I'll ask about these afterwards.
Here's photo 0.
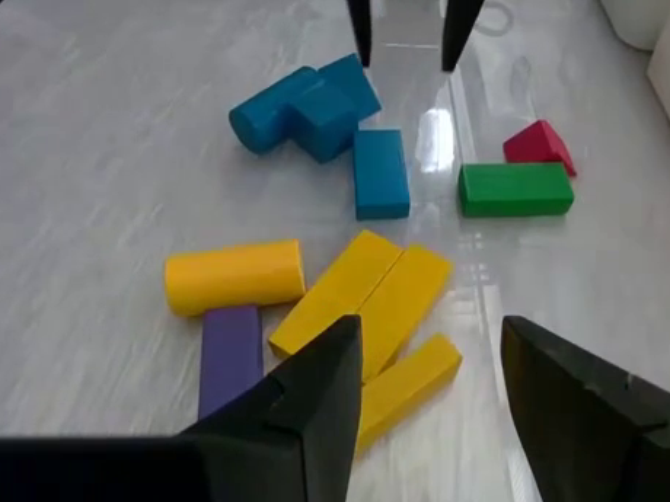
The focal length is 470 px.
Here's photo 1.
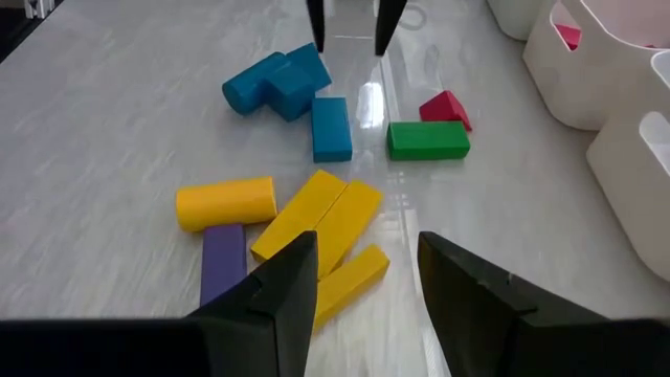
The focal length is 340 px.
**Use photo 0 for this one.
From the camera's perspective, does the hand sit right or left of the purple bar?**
Right.

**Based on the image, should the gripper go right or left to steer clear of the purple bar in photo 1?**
Right.

